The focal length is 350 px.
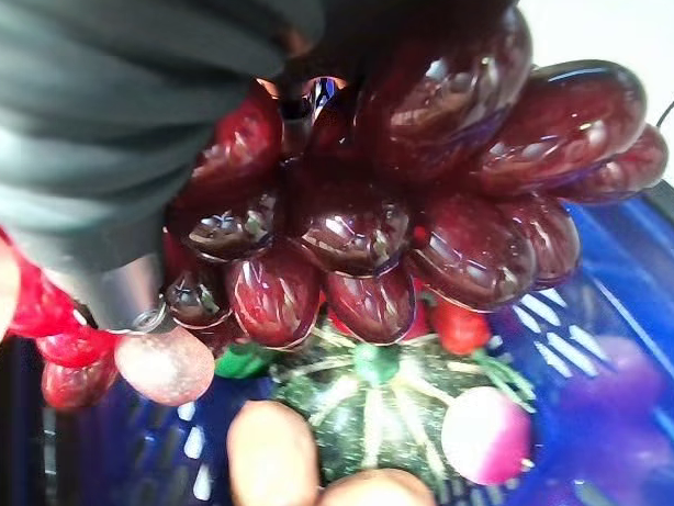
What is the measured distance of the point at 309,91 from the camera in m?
0.095

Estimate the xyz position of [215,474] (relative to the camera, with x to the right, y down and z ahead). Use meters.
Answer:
(-0.085, 0.157, 0.237)

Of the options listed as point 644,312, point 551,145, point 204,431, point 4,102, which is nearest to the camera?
point 4,102

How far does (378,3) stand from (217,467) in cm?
28.4

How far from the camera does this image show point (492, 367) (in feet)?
0.886

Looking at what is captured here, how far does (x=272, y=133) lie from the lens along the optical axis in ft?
0.224

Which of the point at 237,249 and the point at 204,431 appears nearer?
the point at 237,249

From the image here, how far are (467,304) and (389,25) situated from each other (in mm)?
56

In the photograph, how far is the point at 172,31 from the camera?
0.042 metres

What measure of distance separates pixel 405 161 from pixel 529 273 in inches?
1.34

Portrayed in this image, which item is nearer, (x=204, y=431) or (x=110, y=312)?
(x=110, y=312)

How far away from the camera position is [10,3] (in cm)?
3.6

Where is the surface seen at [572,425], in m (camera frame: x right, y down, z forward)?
(0.147, 0.108, 0.222)

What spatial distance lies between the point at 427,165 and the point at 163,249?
0.186 feet

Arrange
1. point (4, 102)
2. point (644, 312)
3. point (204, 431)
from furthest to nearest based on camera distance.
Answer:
point (204, 431) → point (644, 312) → point (4, 102)

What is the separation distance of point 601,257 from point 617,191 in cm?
11.2

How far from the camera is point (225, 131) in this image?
0.065 metres

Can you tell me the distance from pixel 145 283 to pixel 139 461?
0.610 feet

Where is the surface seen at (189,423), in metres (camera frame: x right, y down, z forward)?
(-0.106, 0.122, 0.241)

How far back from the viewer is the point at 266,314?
0.077 meters

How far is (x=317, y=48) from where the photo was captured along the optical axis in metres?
0.066

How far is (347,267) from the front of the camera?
0.069m
